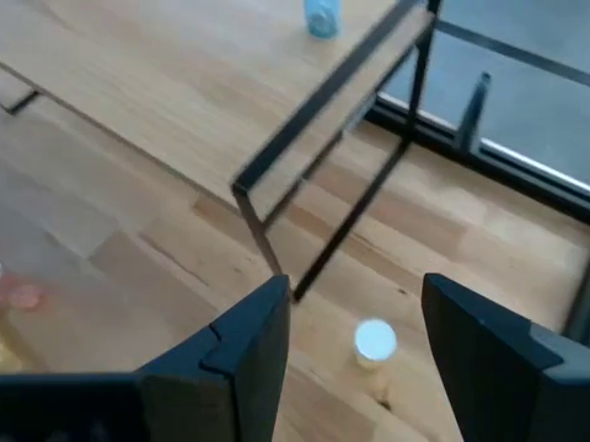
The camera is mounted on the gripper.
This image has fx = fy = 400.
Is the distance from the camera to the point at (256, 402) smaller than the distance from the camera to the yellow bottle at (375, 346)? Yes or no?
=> yes
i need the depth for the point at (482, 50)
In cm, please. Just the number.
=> 159.0
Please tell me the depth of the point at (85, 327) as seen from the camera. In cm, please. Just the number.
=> 34.6
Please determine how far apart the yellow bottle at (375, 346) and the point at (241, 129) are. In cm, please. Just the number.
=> 16.0
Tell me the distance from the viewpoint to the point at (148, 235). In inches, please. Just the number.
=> 15.0
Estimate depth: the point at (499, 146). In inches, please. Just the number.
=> 15.2
